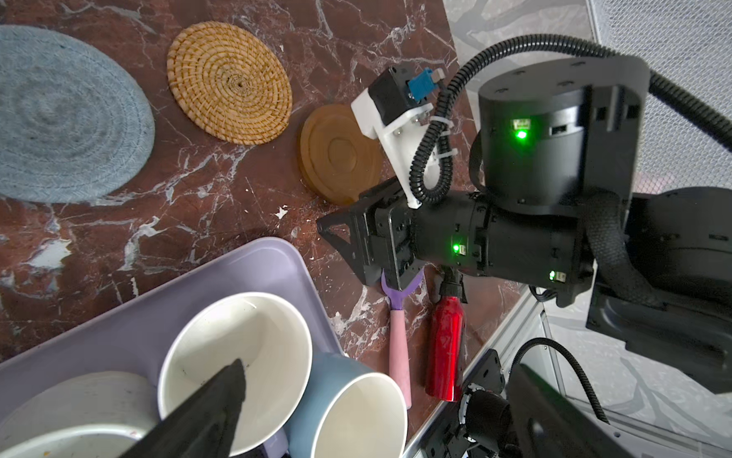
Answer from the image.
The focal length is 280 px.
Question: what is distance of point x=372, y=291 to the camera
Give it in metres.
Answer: 0.346 m

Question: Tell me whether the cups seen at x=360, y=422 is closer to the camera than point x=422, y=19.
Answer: yes

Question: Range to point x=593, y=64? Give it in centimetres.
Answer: 12.5 cm

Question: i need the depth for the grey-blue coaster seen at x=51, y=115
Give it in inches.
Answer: 7.6 in

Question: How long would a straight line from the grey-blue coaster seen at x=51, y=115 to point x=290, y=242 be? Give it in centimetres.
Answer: 18.5 cm

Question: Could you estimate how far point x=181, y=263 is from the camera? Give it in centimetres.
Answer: 23.5 cm

